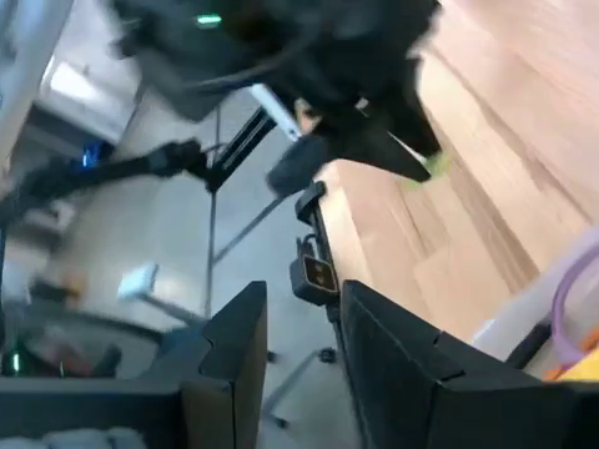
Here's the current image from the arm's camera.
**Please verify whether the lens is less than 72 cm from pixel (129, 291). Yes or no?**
No.

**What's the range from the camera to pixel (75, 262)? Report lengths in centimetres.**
546.7

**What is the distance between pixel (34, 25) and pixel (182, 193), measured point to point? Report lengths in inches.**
116.0

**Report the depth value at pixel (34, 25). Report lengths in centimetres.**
449.8

